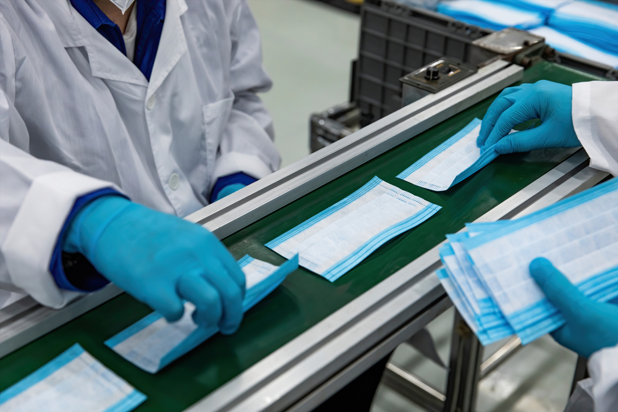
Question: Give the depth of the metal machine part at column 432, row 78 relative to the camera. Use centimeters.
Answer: about 108.6 cm

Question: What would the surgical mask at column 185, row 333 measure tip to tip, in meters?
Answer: about 0.173 m

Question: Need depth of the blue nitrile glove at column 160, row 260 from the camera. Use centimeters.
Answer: about 71.4 cm

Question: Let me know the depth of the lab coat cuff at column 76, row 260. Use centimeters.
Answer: about 78.7 cm

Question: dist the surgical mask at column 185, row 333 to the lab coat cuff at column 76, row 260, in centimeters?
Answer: about 12.5 cm

